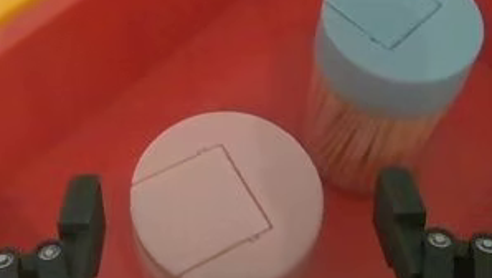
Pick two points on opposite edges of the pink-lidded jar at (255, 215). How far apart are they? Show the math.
Actual size: about 4.7 cm
Opposite edges: (133, 225), (323, 211)
Size in pixels = sqrt((323 - 133)^2 + (225 - 211)^2) = 191 px
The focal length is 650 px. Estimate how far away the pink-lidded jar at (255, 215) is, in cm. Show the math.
Distance from the camera = focal length * actual size / size in pixels = 650 * 4.7 / 191 = 16.0 cm
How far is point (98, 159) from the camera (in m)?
0.261
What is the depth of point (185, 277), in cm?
15.3
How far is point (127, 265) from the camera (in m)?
0.238
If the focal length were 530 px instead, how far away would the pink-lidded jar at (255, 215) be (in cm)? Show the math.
Distance from the camera = focal length * actual size / size in pixels = 530 * 4.7 / 191 = 13.0 cm
